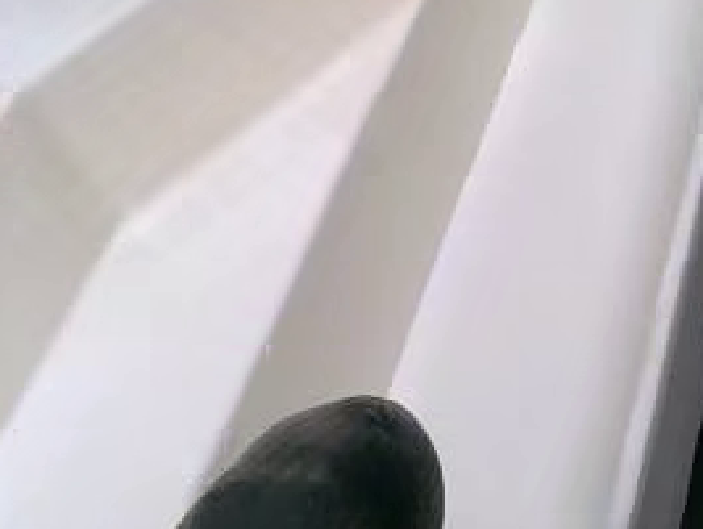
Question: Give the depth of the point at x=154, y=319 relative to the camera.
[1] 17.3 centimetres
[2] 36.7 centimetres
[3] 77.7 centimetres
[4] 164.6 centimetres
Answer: 1

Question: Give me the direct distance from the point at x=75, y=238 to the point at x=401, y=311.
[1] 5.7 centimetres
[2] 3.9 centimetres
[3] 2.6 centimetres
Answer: 1

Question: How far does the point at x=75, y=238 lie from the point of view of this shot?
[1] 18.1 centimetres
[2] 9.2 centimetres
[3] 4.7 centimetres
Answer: 1

